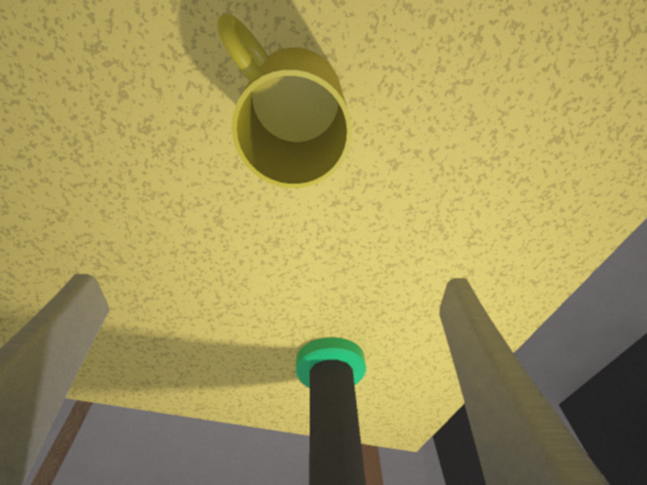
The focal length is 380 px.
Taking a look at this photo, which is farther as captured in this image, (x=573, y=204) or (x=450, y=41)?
(x=573, y=204)

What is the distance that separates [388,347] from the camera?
1.577ft

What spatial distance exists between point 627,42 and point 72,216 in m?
0.489

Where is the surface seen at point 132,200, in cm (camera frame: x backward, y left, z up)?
(-34.9, 17.6, 3.9)

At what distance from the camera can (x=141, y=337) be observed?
456mm

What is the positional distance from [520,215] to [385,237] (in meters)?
0.133

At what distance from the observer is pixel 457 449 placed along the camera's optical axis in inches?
50.93

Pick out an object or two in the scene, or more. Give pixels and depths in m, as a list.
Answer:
- mug [286, 110]: 0.302 m

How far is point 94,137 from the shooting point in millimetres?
314

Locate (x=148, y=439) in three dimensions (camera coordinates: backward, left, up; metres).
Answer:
(-1.900, 0.884, -0.991)

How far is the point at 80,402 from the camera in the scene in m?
1.546

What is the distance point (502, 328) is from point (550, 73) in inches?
11.75

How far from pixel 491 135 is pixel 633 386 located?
1793 mm

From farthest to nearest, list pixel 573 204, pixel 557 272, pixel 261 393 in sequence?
pixel 261 393, pixel 557 272, pixel 573 204

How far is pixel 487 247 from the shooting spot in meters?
0.393

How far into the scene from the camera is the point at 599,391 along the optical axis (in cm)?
166.6

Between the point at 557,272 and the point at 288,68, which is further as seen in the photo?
the point at 557,272

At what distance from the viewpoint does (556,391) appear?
177.7 centimetres
